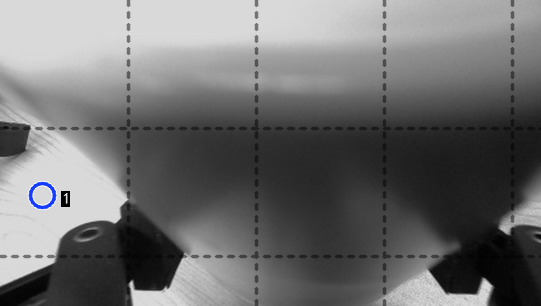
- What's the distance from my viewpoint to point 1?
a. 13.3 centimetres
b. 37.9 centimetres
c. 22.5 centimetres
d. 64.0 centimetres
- a
